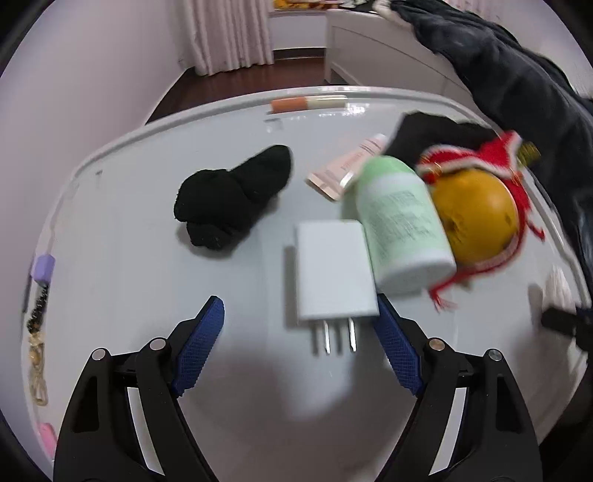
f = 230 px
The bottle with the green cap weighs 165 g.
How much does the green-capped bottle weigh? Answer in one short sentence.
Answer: The green-capped bottle weighs 165 g.
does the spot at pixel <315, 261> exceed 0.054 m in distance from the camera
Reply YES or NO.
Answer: YES.
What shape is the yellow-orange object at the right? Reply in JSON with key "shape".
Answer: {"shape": "round"}
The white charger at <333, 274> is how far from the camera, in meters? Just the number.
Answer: 0.105
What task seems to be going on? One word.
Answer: Grasping
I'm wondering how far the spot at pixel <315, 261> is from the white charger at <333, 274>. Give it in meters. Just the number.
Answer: 0.011
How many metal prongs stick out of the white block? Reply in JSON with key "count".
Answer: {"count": 2}
